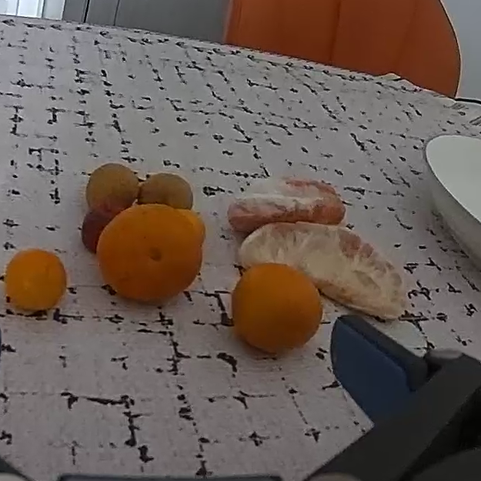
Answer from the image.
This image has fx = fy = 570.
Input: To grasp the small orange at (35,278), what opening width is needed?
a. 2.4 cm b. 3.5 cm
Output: a
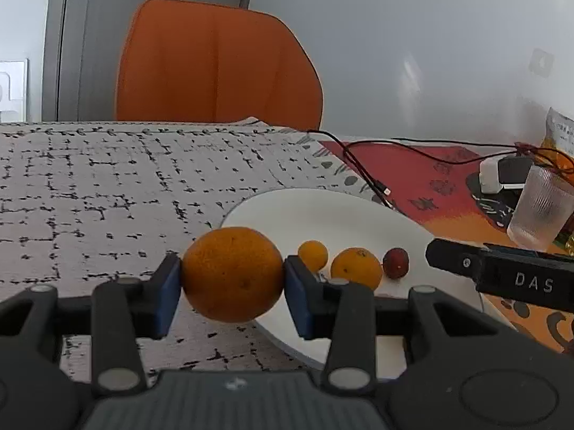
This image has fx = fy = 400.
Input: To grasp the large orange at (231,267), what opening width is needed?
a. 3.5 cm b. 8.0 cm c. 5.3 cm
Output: a
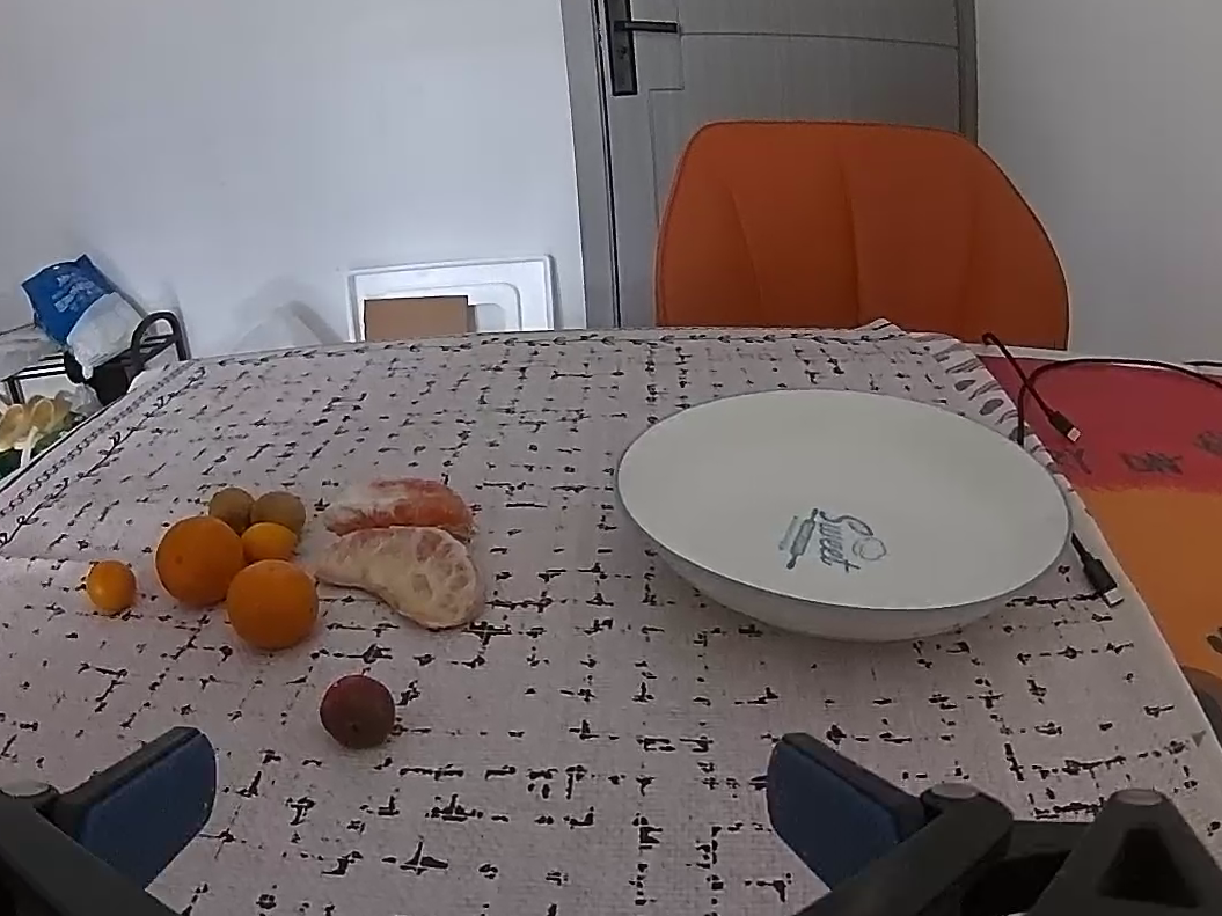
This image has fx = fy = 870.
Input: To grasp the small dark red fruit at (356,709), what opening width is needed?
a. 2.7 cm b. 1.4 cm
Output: a
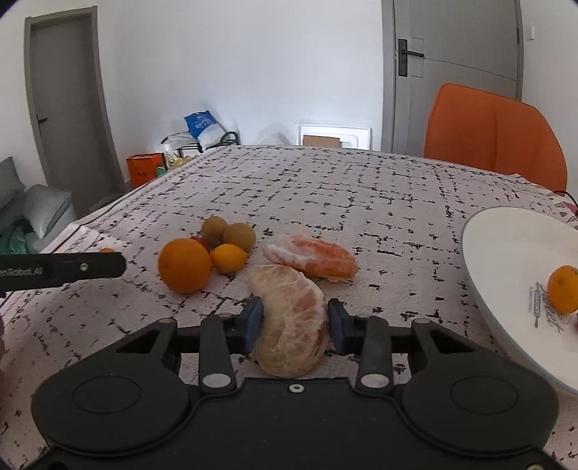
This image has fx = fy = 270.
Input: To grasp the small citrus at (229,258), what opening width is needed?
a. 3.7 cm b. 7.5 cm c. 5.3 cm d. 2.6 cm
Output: d
